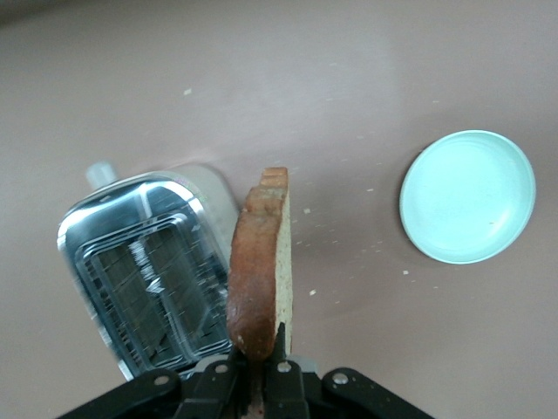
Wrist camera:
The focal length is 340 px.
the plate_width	0.198 m.
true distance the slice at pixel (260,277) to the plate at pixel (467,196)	0.477 m.
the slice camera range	0.127 m.
